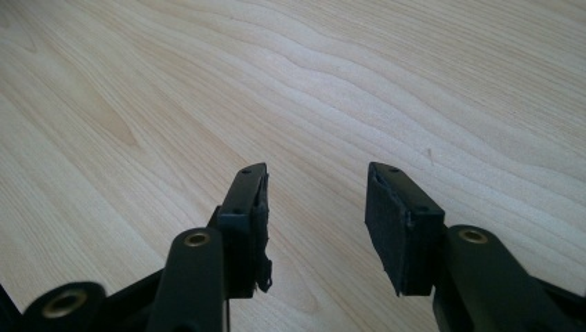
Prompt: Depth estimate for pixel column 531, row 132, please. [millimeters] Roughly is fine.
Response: 158 mm

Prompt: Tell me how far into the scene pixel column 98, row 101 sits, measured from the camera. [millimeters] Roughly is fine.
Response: 220 mm

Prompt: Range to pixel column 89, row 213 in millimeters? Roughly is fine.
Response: 194 mm

